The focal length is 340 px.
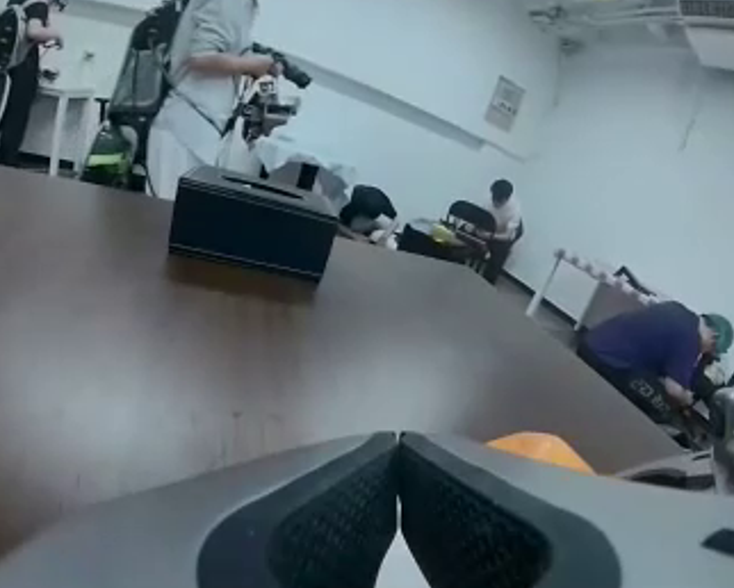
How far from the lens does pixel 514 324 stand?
0.567 meters

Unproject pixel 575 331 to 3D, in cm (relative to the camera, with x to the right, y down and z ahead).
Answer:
(202.1, 40.2, 302.4)

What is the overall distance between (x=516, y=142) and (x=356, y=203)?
7.629 ft

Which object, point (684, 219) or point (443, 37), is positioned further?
point (443, 37)

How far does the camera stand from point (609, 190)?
289.6cm

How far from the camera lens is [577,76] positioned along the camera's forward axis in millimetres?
3125

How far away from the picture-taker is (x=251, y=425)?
0.761ft

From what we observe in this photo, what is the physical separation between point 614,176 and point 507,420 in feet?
12.075

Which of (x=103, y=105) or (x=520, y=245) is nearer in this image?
(x=103, y=105)

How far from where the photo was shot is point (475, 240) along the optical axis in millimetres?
2862

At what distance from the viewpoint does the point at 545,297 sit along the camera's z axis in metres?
3.504

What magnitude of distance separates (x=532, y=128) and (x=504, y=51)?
1015mm

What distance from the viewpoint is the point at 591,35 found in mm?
2881

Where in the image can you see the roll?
(543,450)

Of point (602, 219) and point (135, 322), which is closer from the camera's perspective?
point (135, 322)

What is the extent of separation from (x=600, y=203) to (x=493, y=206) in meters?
1.224

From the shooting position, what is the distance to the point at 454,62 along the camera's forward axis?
9.869ft

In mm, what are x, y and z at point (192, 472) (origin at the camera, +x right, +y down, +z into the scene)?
(-103, 107, 185)
